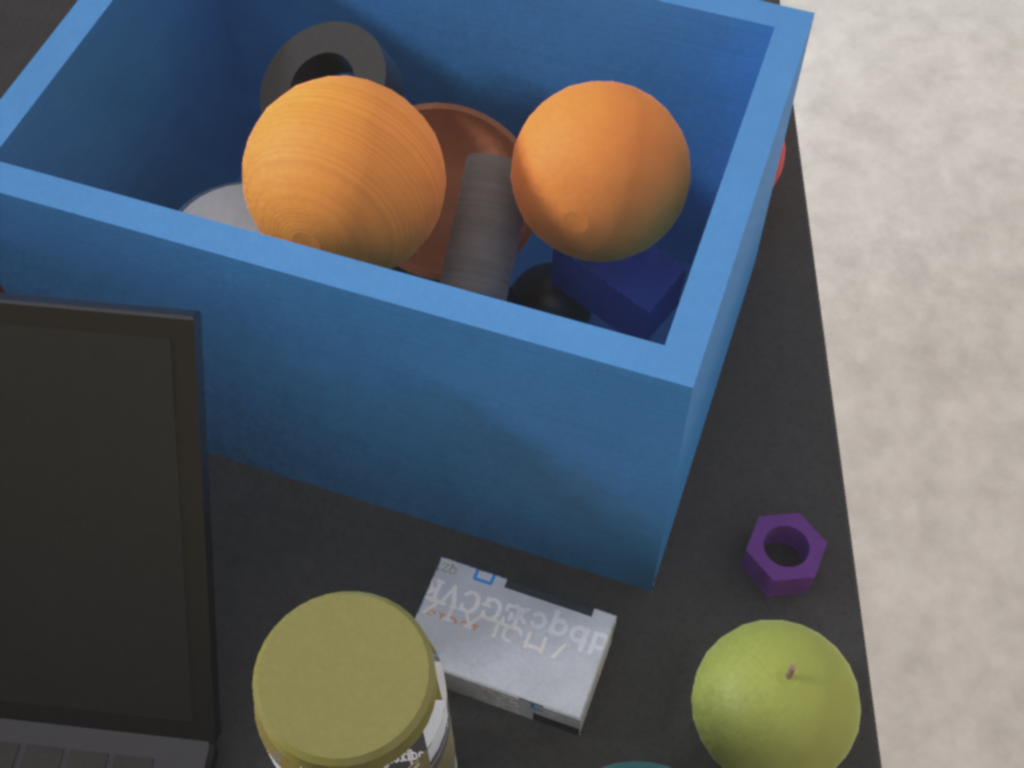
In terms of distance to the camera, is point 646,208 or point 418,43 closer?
point 646,208

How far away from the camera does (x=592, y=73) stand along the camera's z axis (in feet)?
1.96

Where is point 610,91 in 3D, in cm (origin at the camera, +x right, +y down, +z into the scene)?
(4.0, -11.8, 51.9)

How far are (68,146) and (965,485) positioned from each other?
1372mm

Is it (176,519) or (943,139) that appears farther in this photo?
(943,139)

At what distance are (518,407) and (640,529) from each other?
0.09 meters

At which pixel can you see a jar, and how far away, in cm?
(352,688), 41.9 cm

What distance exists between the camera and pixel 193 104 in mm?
647

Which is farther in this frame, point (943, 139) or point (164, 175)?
point (943, 139)

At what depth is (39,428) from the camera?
48.3 centimetres

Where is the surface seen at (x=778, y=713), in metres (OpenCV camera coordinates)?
(0.102, 0.126, 0.493)

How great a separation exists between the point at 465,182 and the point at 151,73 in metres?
0.16

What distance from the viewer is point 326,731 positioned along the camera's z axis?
0.41 m

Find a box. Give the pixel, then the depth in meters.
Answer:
(515,644), 0.550 meters

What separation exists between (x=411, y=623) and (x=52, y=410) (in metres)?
0.16

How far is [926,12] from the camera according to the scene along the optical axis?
2149 mm

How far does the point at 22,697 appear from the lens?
0.54m

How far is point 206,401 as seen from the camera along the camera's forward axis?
0.58 meters

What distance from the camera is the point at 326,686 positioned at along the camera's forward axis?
0.42 metres
